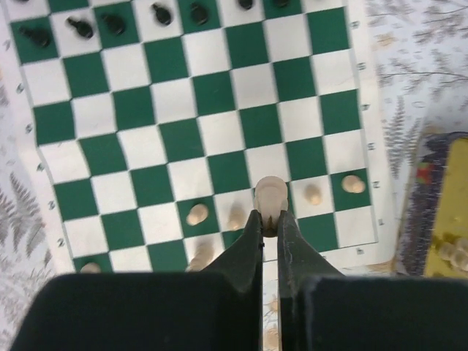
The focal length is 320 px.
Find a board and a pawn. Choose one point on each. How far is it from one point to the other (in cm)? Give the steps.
Board: pixel (174, 111), depth ≈ 28.9 cm
Pawn: pixel (199, 212), depth ≈ 29.4 cm
Offset in the image plane ≈ 9.5 cm
Depth offset = 29.4 - 28.9 = 0.5 cm
Distance = sqrt(offset in the image plane^2 + depth offset^2) = sqrt(9.5^2 + 0.5^2) = 9.5 cm
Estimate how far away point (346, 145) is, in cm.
29.7
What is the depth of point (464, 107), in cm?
29.7
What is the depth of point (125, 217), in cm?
30.1
